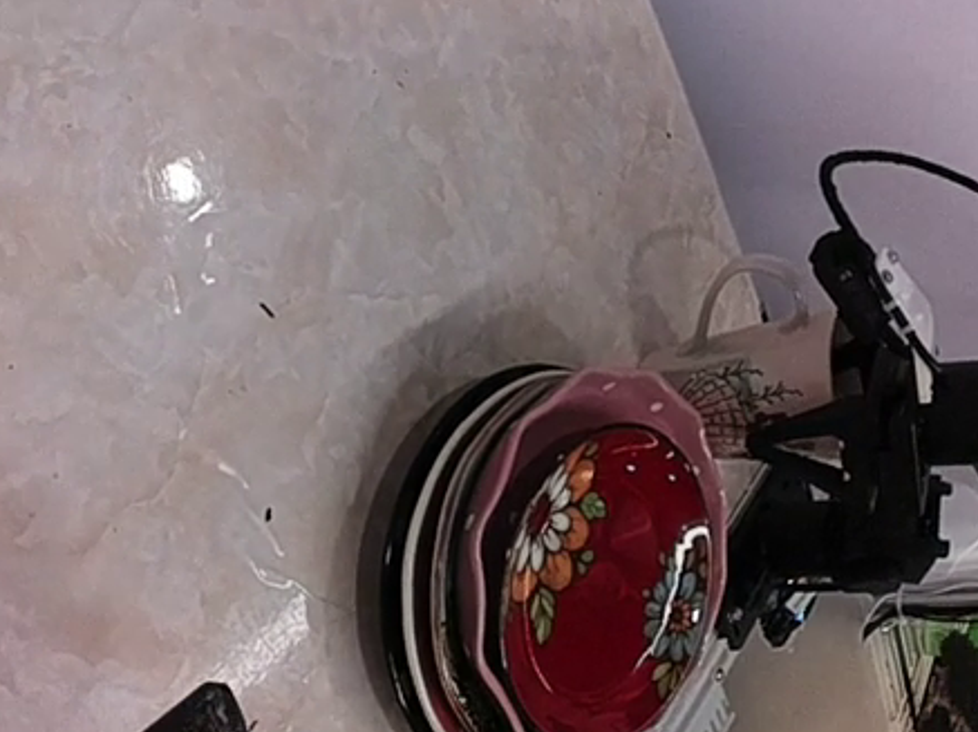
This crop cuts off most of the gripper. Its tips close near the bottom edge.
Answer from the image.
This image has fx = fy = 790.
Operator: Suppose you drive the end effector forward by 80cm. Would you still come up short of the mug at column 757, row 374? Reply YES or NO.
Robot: NO
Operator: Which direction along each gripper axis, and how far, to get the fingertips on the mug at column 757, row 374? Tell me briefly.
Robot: You'd move 0.107m right, 0.129m down and 0.330m forward.
